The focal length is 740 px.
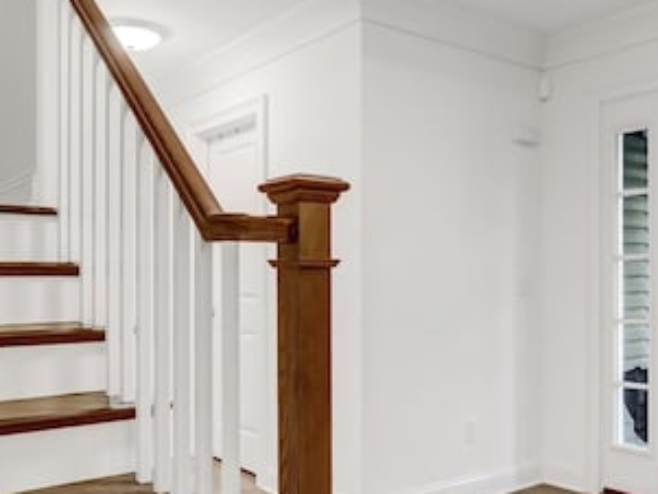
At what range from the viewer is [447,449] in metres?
3.49

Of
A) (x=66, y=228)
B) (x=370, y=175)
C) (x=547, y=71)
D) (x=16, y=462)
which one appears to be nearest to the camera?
(x=16, y=462)

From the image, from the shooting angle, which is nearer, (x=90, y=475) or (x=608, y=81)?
(x=90, y=475)

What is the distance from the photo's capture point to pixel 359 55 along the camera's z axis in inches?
129

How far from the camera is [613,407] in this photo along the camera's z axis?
12.0 ft

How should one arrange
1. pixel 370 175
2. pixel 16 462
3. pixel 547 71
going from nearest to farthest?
pixel 16 462
pixel 370 175
pixel 547 71

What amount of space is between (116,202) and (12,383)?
533mm

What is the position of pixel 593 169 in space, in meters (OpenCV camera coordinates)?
(1.34, -0.39, 3.74)

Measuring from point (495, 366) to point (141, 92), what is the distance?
99.3 inches

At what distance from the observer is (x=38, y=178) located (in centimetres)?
260

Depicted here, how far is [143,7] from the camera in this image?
3.66m

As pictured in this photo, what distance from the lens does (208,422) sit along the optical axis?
1487 mm

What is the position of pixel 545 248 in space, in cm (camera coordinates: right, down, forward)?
(116, 1, 395)

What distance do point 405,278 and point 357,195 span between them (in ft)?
1.48

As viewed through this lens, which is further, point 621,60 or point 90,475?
point 621,60

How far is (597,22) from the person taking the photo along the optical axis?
3.74 meters

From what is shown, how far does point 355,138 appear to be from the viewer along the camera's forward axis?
3285 mm

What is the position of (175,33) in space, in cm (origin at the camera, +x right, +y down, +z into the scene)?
(-82, -114, 402)

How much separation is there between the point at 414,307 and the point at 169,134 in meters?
1.99

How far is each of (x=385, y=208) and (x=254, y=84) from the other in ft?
3.89

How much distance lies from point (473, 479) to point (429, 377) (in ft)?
1.91

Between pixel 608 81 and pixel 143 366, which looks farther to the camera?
pixel 608 81

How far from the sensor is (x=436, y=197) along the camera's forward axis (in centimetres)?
351
